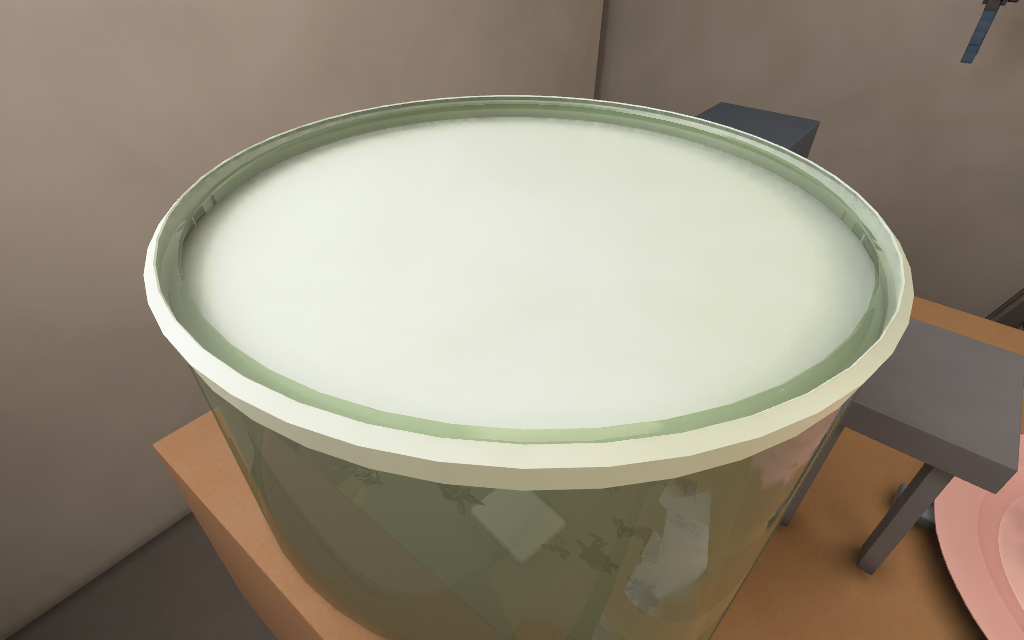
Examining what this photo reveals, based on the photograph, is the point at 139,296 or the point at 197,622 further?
the point at 197,622

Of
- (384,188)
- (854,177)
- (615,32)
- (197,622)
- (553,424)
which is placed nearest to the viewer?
(553,424)

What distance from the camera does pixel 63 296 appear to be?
1.108 m

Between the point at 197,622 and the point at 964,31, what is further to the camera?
the point at 964,31

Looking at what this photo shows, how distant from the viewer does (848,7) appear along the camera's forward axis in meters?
1.756

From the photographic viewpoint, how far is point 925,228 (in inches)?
75.03

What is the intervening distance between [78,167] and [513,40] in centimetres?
135.0

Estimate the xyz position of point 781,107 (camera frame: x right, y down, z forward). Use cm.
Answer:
(101.4, -80.0, 201.5)

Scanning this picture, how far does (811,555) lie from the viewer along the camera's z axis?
73.2cm

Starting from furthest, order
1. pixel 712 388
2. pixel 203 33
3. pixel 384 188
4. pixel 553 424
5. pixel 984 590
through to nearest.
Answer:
1. pixel 203 33
2. pixel 984 590
3. pixel 384 188
4. pixel 712 388
5. pixel 553 424

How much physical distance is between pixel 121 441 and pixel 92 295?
0.400 meters

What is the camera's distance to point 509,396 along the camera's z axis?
0.267 m

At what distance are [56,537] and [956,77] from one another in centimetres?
282.3

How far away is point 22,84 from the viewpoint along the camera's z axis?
0.936 meters

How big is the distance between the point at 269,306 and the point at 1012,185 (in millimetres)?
2262

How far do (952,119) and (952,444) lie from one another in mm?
1707

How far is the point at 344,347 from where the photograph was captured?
0.970 ft

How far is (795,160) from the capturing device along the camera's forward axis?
0.485 m

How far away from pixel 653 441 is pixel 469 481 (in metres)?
0.078

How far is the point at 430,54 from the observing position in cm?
159.8

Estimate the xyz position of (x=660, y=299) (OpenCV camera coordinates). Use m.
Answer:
(0.093, -0.013, 0.337)

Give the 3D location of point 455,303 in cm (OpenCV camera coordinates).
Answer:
(-3.5, -1.0, 33.0)

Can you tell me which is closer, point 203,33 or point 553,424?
point 553,424
